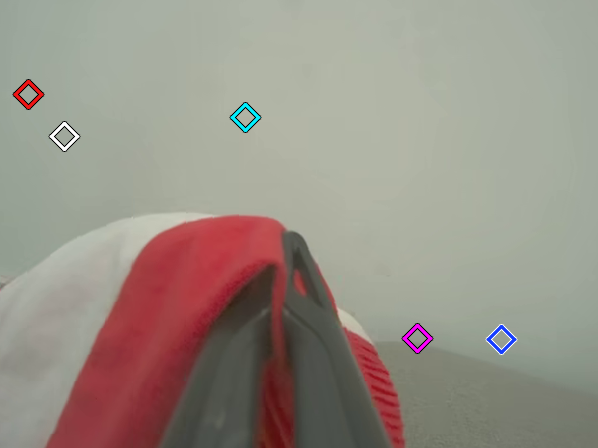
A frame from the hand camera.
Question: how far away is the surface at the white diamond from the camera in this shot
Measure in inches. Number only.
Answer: 24.9

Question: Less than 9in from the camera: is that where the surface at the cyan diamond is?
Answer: no

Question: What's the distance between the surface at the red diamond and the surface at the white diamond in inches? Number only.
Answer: 3.3

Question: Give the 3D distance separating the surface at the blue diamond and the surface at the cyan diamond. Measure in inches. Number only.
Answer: 19.3

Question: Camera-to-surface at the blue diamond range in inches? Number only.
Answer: 23.0

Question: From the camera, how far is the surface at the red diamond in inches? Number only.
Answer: 24.5

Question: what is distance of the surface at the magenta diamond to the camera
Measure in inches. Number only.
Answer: 24.1

